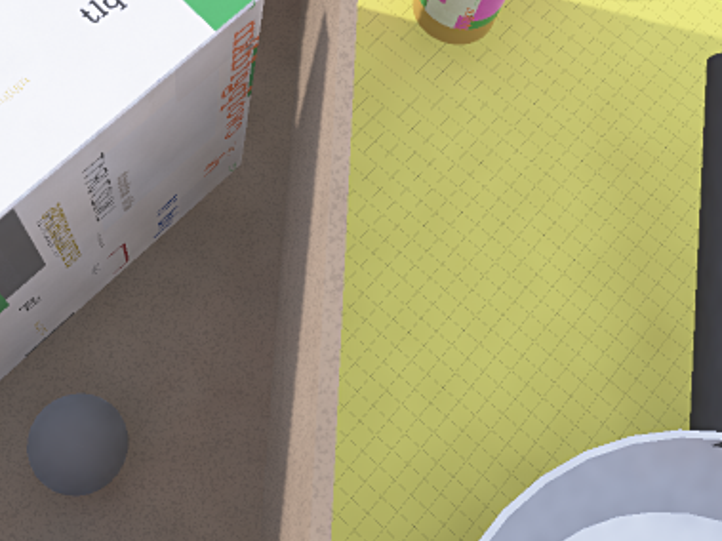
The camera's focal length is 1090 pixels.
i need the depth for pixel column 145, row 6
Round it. About 12 inches.
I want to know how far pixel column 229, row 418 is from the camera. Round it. 19 inches.
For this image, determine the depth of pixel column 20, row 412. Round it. Depth: 18 inches.
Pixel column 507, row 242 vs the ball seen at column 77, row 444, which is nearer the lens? The nearer one is the ball seen at column 77, row 444.
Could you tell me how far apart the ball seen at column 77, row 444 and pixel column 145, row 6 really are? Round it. It comes to 7 inches.
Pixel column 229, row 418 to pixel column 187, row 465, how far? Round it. Roughly 1 inch in a straight line.
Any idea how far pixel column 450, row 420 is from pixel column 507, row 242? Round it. Around 4 inches.
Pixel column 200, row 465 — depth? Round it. It's 18 inches away.
